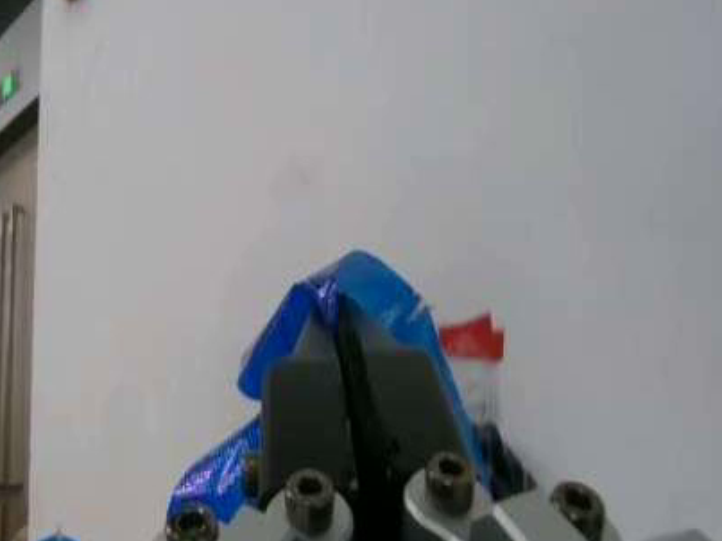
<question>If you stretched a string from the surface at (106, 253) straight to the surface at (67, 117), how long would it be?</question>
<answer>Between the surface at (106, 253) and the surface at (67, 117), the distance is 25.6 cm.</answer>
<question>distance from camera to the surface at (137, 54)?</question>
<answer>Relative to the camera, the surface at (137, 54) sits at a depth of 88.8 cm.</answer>
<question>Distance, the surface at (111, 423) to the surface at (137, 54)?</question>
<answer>The surface at (137, 54) lies at a distance from the surface at (111, 423) of about 43.2 cm.</answer>
